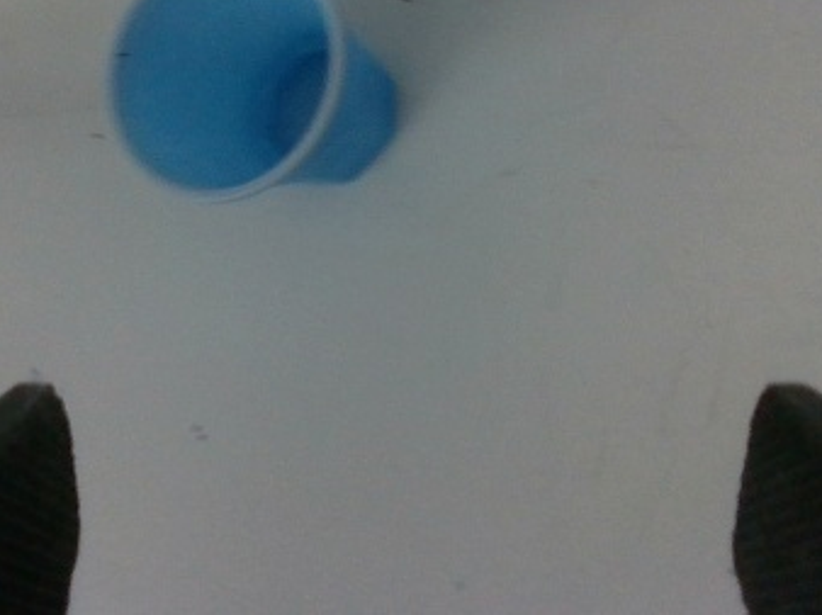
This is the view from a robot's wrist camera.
### What is the forward (approach-axis) distance from the jaw tips to the cup at 232,74? [metres]
0.238 metres

### Tell me whether the cup at 232,74 sits left of the fingers.
yes

